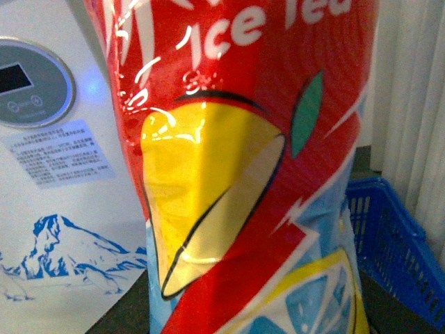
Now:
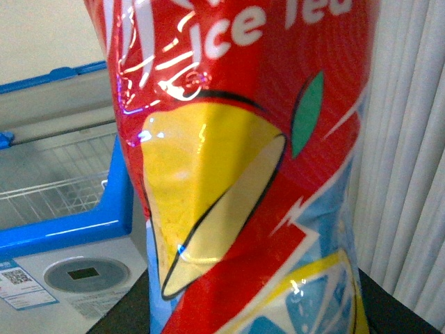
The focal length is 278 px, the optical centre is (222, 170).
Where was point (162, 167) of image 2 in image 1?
moved
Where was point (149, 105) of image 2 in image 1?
moved
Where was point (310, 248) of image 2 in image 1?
moved
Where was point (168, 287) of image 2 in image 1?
moved
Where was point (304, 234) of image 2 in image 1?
moved
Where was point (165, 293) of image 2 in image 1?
moved
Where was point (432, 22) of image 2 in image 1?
out of view
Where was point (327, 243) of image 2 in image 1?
on the gripper
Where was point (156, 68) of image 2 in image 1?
moved
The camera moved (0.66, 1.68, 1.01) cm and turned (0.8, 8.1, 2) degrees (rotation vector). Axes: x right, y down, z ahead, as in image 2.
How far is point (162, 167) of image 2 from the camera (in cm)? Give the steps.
In image 1: it moved, so can't triangulate
Estimated depth ≈ 6.2 cm
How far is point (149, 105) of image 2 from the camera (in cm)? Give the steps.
In image 1: it moved, so can't triangulate
Estimated depth ≈ 6.1 cm
